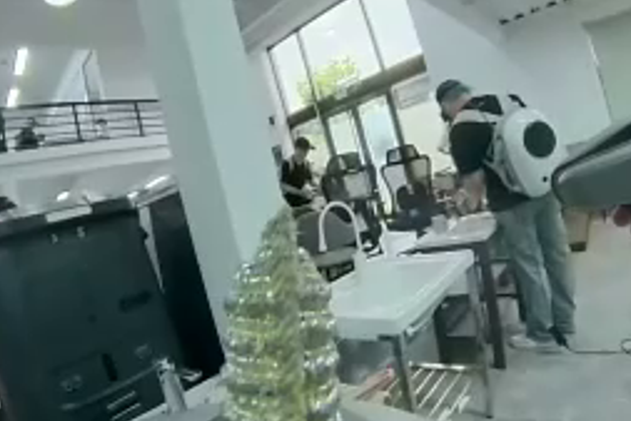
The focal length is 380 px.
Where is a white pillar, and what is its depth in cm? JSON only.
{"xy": [205, 85], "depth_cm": 106.3}
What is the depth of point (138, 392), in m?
1.093
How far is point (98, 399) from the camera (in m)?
1.002
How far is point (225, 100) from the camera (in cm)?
110.4
